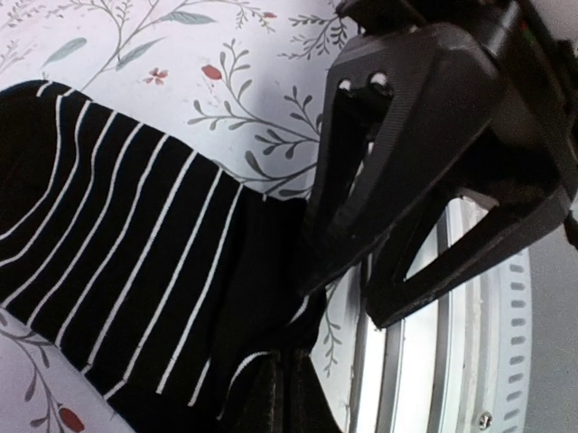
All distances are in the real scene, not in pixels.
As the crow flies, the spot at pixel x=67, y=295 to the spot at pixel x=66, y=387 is 35 mm.
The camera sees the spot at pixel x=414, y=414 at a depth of 107 mm.
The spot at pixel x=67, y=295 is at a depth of 77 mm.
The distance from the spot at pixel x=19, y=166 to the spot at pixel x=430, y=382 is 189 mm.
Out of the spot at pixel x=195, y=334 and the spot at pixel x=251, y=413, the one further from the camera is the spot at pixel x=195, y=334.
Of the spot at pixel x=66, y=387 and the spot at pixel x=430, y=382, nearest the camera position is the spot at pixel x=66, y=387.
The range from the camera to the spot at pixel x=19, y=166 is 82 mm.
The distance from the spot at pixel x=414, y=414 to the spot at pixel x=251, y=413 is 89 mm.
